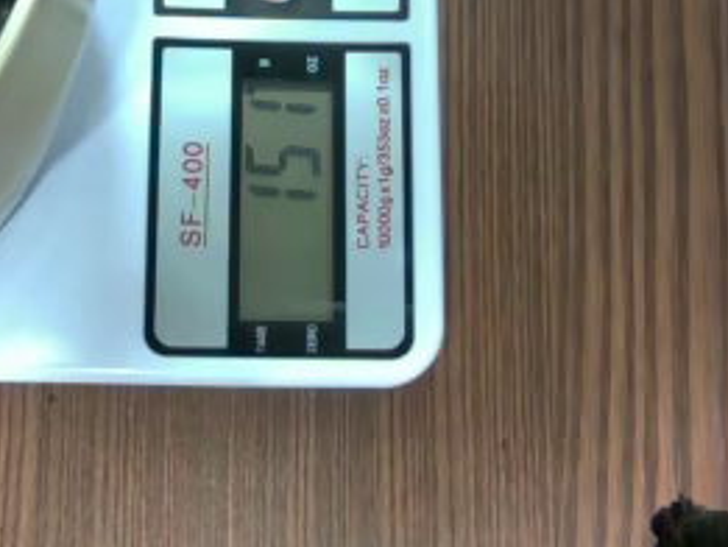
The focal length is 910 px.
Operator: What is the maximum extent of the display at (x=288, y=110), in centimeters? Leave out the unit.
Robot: 5.1
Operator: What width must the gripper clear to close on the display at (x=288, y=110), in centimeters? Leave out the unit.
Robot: 1.9
